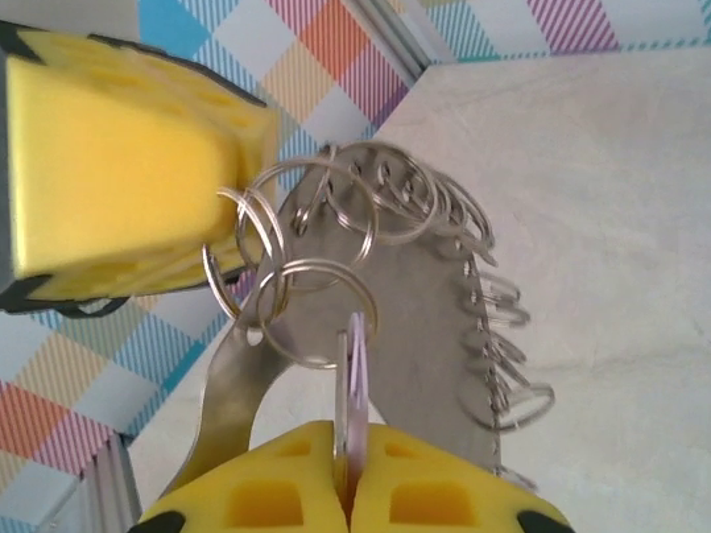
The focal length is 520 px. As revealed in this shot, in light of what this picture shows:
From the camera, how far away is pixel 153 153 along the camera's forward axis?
76 millimetres

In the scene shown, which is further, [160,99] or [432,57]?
[432,57]

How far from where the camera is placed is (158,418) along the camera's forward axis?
69.6 cm

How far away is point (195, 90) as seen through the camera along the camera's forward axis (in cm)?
10.0

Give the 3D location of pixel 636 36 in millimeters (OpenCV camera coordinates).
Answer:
(283, -232, 523)

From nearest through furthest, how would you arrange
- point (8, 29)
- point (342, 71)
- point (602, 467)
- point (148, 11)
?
point (8, 29), point (602, 467), point (148, 11), point (342, 71)

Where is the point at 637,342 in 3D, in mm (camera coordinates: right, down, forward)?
(188, 51, 350)

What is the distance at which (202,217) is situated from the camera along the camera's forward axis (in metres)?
0.078

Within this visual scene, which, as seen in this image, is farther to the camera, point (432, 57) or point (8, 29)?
point (432, 57)

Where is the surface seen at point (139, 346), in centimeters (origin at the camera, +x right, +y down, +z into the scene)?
(-31.2, 11.5, 73.7)

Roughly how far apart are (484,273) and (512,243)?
0.039 metres

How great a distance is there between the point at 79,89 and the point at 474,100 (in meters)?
0.626

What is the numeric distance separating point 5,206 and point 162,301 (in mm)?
694

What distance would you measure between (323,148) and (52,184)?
745 millimetres

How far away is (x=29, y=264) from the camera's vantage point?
0.258ft

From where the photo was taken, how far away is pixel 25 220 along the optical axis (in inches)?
3.05

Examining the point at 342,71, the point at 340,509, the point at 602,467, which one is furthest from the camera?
the point at 342,71

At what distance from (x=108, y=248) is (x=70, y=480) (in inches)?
32.56

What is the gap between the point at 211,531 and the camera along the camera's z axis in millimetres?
60

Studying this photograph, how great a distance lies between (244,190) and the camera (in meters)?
0.080

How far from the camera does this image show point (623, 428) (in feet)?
1.067

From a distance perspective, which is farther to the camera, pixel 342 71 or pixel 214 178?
pixel 342 71

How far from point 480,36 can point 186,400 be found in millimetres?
616
